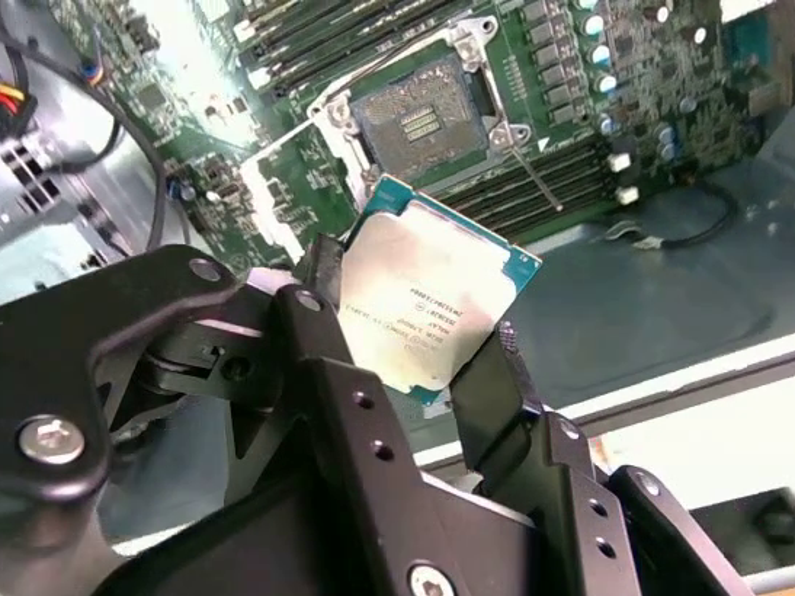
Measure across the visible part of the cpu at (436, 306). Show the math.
True size ≈ 4.3 cm
Endpoints: (343, 253), (487, 335)
Apparent size = √((487 − 343)² + (335 − 253)²) = 166 px
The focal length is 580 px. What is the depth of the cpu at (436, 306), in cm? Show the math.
Distance from the camera = focal length × true size ÷ apparent size = 580 × 4.3 ÷ 166 = 15.0 cm
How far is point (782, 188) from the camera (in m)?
0.248
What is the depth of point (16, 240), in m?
0.259
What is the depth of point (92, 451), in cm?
6.3
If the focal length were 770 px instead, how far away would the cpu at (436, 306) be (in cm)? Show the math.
Distance from the camera = focal length × true size ÷ apparent size = 770 × 4.3 ÷ 166 = 19.9 cm
